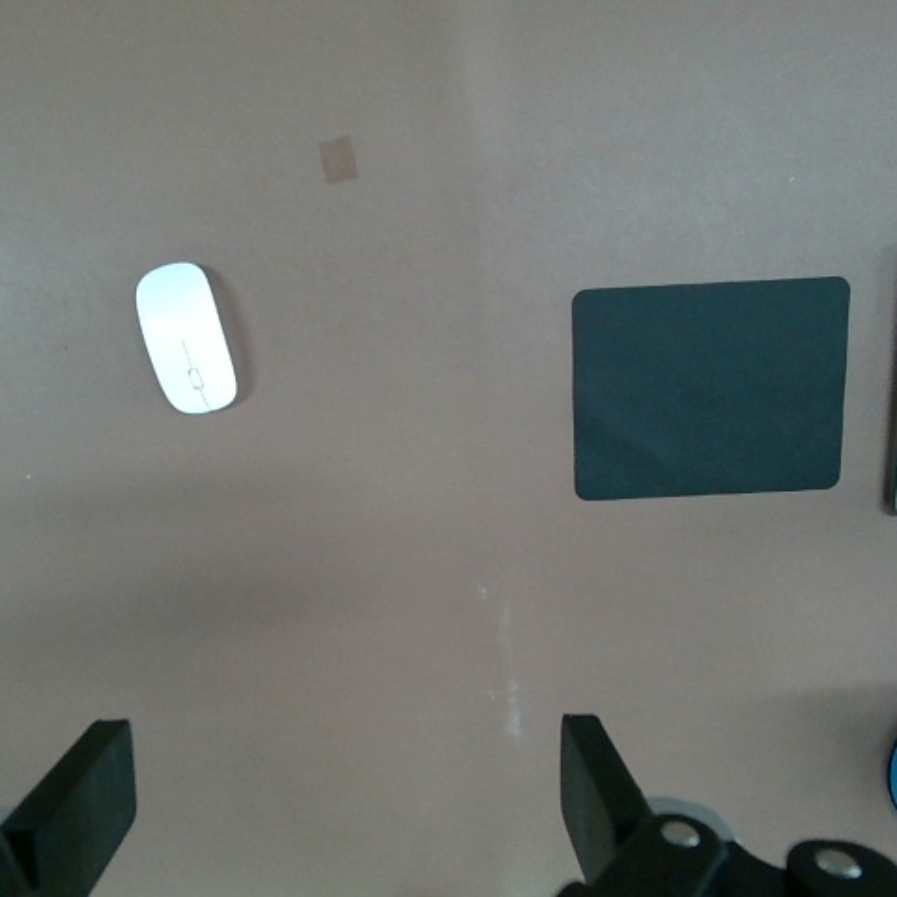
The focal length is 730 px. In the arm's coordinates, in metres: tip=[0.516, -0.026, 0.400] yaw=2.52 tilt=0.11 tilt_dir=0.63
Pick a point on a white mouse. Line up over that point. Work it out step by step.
White mouse: at (176, 303)
Spot straight below the gripper: (401, 435)
Gap right in the picture ≈ -0.166 m
Gap up in the picture ≈ 0.104 m
Picture right, in the arm's axes = (cos(yaw), sin(yaw)) = (cos(2.52), sin(2.52)) = (-0.813, 0.582)
Picture up, in the arm's axes = (-sin(yaw), cos(yaw)) = (-0.582, -0.813)
Move = gap right · picture right + gap up · picture up = -0.166 · (-0.813, 0.582) + 0.104 · (-0.582, -0.813) = (0.074, -0.181) m
Target = tip + move = (0.516, -0.026) + (0.074, -0.181) = (0.590, -0.207) m
Distance to move = √(0.074² + (-0.181)²) = 0.196 m
Lined up before moving (within 0.02 m)? 0.196 ≥ 0.02, so no
